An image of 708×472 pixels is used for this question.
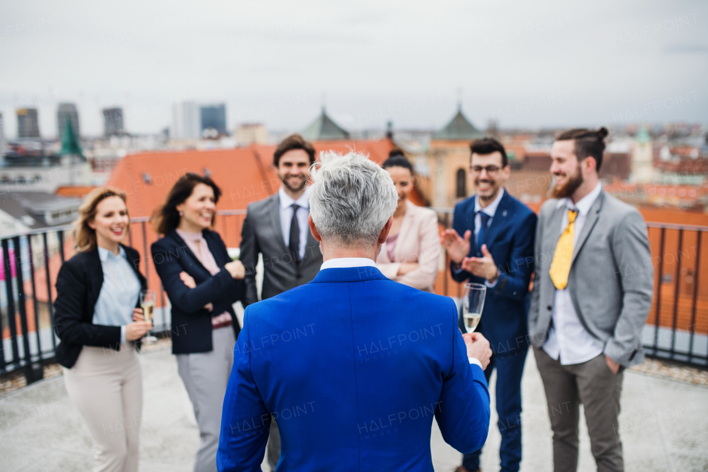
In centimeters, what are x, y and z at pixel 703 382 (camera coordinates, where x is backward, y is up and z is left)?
(-380, -127, -305)

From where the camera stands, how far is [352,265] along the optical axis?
1.04 meters

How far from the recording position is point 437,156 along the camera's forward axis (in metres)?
48.9

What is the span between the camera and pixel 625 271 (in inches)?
81.1

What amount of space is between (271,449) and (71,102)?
50.0m

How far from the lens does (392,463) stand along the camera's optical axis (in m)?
1.03

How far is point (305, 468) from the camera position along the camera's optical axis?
103cm

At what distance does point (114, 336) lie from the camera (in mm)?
2184

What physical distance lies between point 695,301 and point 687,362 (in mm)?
575

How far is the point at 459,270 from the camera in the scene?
270cm

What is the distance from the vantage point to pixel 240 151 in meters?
38.0

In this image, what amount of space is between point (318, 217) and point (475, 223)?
183cm

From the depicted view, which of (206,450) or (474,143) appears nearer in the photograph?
(206,450)

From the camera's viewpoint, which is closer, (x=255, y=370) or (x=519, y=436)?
(x=255, y=370)

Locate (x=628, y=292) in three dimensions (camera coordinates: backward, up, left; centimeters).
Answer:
(-208, -27, -131)

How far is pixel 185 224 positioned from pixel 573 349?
2.22 meters

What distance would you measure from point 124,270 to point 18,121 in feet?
130

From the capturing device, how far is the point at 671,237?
953 inches

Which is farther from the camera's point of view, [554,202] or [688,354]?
[688,354]

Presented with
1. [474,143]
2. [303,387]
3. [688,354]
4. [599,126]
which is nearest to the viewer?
[303,387]

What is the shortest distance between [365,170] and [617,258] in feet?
5.33

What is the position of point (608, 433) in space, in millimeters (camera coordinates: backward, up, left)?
(-2121, -961, -1240)

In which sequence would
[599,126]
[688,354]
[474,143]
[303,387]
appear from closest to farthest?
[303,387] < [599,126] < [474,143] < [688,354]
